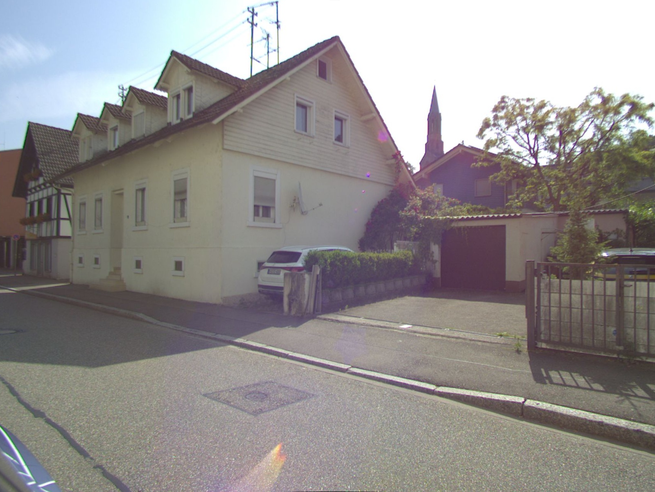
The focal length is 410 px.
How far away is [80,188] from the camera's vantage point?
20.0 metres

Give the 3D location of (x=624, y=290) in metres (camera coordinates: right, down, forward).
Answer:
(4.05, 0.59, 5.46)

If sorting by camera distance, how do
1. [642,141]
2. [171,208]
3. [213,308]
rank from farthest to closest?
[642,141]
[171,208]
[213,308]

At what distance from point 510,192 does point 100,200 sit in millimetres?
23059

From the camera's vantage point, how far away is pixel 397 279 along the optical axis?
41.9 feet

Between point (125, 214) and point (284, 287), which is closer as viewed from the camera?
point (284, 287)

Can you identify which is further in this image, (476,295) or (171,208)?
(171,208)

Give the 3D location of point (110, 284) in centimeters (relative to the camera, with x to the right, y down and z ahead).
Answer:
(-851, 146, 1628)

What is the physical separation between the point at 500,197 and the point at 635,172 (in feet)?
26.8

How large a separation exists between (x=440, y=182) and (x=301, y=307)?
937 inches

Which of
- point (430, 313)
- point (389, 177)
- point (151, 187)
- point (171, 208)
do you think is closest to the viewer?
point (430, 313)

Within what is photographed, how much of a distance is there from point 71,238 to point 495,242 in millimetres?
19542

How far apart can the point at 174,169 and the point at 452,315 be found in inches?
390

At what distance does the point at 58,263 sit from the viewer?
77.2ft

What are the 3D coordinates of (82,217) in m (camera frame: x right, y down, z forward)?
(-11.89, -1.36, 20.19)

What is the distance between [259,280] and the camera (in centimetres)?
1138

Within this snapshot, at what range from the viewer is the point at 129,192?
16007mm

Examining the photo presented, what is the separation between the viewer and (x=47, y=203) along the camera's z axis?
2500 centimetres

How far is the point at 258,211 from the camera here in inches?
510

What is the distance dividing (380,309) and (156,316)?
564cm

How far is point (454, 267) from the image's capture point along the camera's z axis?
14.3 meters

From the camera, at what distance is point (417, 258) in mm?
13616

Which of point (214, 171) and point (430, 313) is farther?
point (214, 171)
